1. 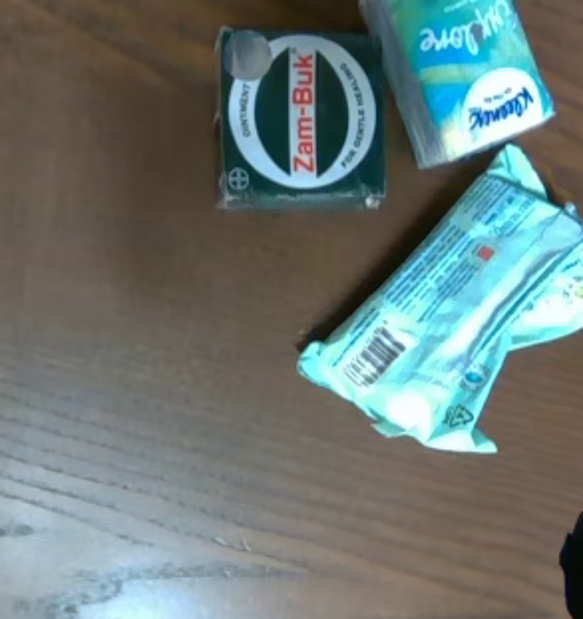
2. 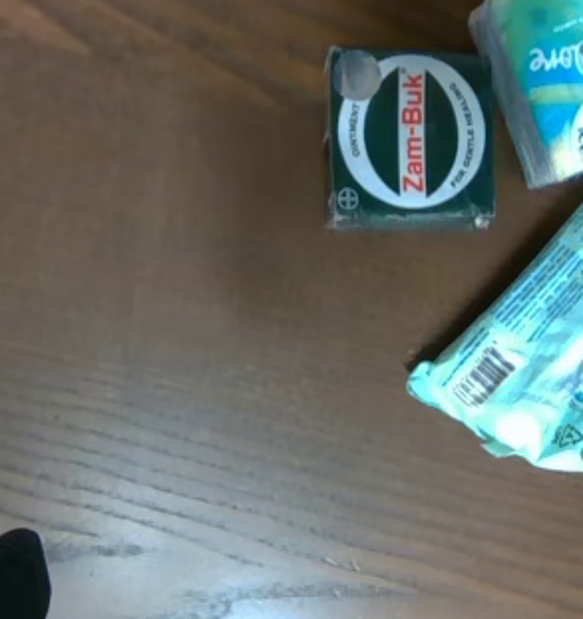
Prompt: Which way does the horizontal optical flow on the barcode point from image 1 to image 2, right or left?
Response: right

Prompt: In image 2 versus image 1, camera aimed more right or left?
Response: left

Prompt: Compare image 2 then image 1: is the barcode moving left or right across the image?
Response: left

